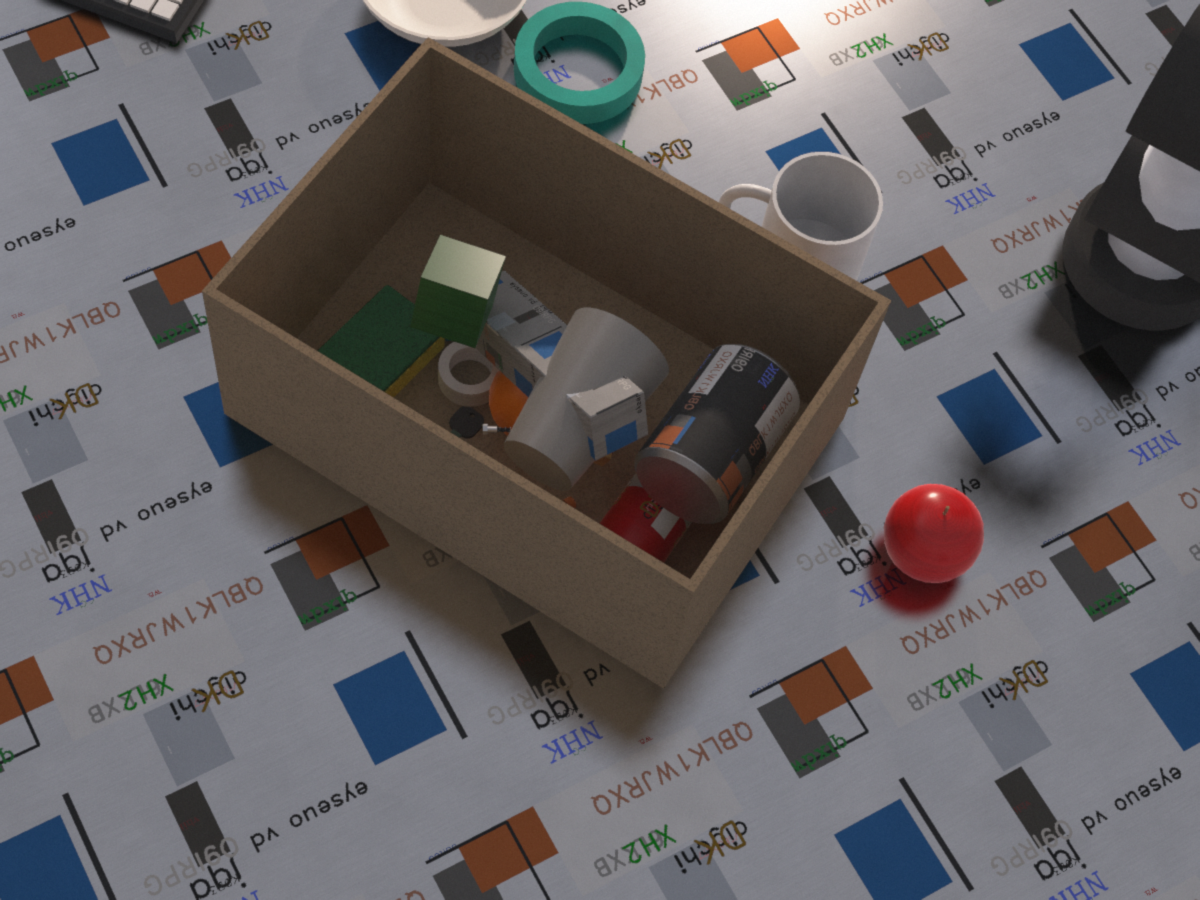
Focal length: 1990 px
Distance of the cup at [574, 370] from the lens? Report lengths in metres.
roughly 1.33 m
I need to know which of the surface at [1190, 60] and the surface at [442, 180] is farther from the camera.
the surface at [442, 180]
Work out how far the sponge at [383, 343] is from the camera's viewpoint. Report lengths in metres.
roughly 1.46 m
